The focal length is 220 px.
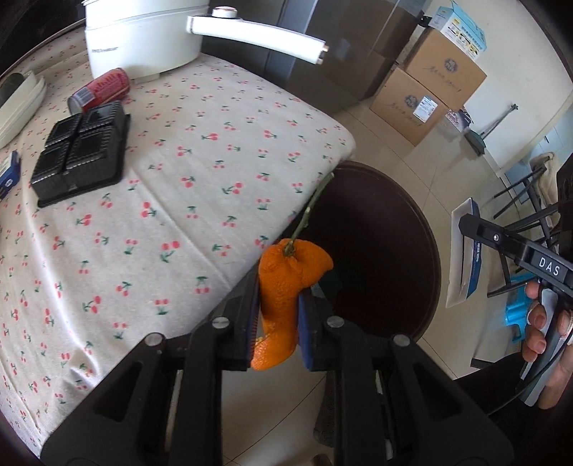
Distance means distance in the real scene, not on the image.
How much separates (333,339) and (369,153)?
0.834 m

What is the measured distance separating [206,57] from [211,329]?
0.458 meters

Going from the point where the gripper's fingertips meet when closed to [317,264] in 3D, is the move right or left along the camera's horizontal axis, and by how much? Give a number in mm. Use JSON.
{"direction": "right", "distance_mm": 21}

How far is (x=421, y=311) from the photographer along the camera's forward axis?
0.787 ft

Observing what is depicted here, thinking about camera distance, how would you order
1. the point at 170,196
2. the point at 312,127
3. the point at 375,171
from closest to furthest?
1. the point at 170,196
2. the point at 312,127
3. the point at 375,171

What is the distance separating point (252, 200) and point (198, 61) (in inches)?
13.07

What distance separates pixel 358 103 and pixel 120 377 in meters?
1.213

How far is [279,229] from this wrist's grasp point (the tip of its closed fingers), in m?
0.063

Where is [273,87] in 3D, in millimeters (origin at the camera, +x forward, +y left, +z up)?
(297, 5, 216)

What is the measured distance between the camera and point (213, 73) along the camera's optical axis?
288 millimetres

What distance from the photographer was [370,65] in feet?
2.052

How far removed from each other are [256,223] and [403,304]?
0.274 metres

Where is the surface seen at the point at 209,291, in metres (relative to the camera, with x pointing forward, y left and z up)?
(0.144, 0.047, -0.046)

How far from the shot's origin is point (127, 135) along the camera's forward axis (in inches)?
7.47

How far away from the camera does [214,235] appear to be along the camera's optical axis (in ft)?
0.536

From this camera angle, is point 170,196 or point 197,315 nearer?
point 197,315

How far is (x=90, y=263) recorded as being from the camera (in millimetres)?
125

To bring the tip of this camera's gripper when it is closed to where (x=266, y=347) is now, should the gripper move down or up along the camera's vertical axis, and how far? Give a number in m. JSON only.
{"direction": "down", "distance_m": 0.030}

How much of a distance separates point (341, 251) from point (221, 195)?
1.123 feet

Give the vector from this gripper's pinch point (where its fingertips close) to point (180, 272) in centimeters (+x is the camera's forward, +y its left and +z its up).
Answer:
(1.2, 6.8, 0.2)

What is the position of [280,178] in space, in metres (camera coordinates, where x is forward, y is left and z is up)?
(0.207, -0.003, 0.045)

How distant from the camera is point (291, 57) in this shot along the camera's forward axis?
0.355m

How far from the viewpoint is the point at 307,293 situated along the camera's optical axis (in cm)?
10.3

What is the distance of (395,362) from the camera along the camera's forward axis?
56 mm

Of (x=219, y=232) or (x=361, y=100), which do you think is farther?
(x=361, y=100)

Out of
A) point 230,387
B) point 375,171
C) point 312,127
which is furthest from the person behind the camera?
point 230,387

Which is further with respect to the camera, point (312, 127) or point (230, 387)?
point (230, 387)
